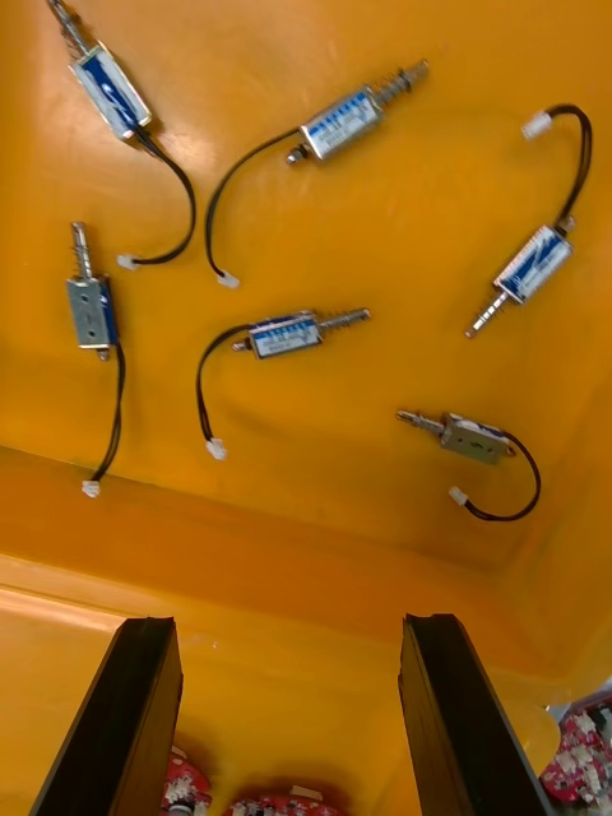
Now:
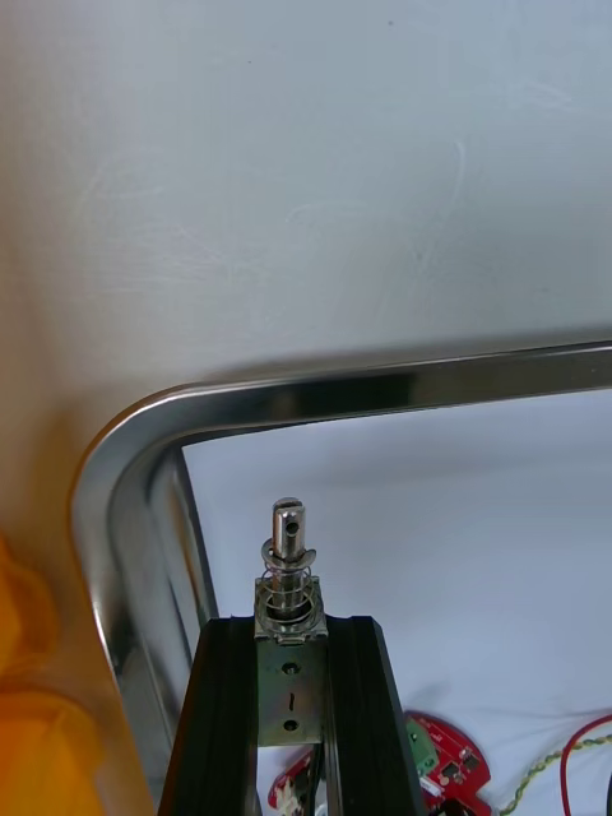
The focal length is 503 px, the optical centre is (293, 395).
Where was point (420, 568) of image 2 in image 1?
out of view
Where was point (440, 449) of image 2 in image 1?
out of view
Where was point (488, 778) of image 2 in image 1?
out of view
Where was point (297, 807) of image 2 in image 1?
[592, 730]
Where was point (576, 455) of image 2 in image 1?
out of view
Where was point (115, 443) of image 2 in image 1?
out of view
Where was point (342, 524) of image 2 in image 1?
out of view
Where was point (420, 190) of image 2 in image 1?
out of view
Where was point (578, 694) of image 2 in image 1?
out of view
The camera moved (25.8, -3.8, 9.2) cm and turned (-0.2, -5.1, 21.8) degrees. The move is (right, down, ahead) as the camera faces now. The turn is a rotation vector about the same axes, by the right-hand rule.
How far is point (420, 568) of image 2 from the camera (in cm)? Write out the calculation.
Match in image 1: out of view, so can't triangulate
Depth ≈ 16.7 cm
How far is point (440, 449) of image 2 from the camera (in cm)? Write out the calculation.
Match in image 1: out of view, so can't triangulate
Depth ≈ 15.3 cm
